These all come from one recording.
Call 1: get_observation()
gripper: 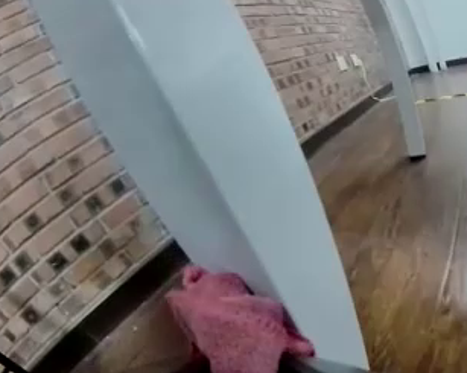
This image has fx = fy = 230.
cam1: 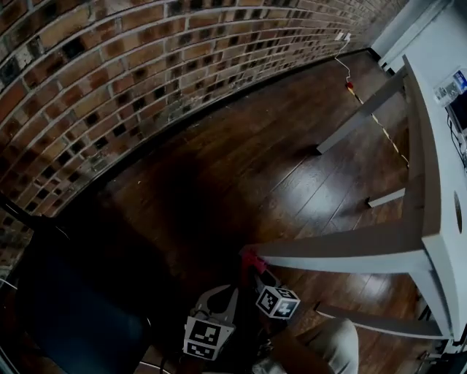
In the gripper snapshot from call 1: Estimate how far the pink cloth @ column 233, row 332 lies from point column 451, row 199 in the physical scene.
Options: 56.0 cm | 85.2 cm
56.0 cm

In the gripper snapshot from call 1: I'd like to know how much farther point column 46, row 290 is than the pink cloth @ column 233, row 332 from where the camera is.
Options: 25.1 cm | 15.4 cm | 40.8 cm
40.8 cm

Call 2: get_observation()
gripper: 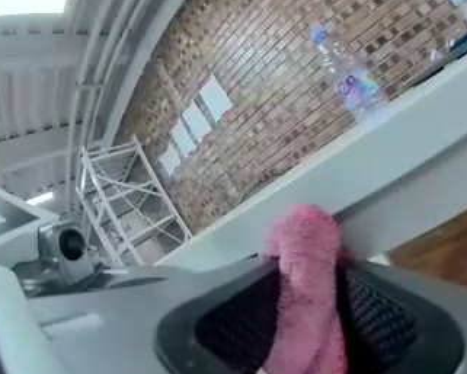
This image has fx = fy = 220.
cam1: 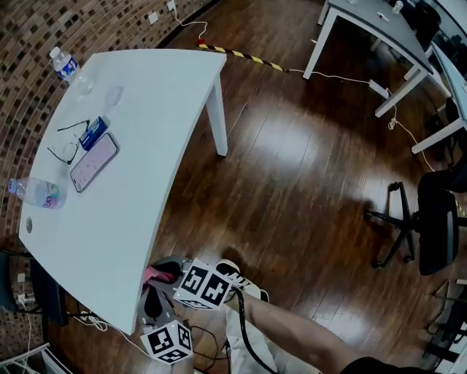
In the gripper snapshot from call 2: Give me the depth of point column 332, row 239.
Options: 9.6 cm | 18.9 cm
9.6 cm

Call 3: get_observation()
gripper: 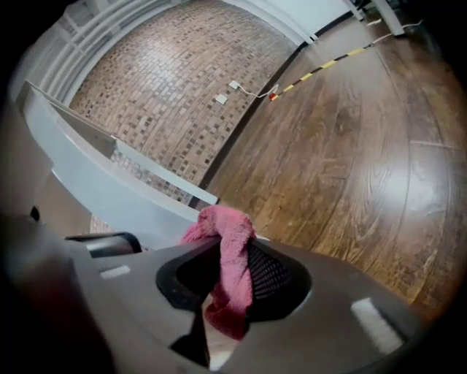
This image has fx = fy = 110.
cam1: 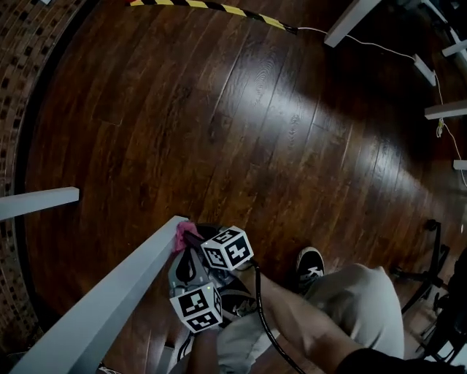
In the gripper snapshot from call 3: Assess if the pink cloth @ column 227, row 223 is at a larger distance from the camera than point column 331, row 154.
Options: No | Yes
No

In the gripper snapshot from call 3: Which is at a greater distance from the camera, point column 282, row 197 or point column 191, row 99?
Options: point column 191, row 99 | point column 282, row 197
point column 191, row 99

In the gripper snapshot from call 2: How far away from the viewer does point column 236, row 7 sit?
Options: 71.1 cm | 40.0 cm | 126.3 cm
126.3 cm

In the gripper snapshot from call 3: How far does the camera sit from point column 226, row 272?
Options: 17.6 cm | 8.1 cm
8.1 cm

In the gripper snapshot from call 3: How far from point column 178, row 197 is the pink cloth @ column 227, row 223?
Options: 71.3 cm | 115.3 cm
115.3 cm

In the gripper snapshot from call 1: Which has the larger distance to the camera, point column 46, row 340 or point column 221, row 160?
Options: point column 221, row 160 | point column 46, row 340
point column 46, row 340

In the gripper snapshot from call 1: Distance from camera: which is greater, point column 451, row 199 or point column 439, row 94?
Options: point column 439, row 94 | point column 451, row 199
point column 439, row 94

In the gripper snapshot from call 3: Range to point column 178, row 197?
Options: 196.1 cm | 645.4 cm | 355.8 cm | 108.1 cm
108.1 cm

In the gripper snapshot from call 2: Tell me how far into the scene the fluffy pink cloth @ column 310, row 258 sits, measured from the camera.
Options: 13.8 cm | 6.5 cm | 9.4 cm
9.4 cm

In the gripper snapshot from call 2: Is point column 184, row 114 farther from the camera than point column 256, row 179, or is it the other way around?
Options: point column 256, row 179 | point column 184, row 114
point column 184, row 114

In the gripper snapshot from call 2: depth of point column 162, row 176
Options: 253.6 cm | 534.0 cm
253.6 cm

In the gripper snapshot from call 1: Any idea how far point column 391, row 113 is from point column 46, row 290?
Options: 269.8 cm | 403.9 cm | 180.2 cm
180.2 cm

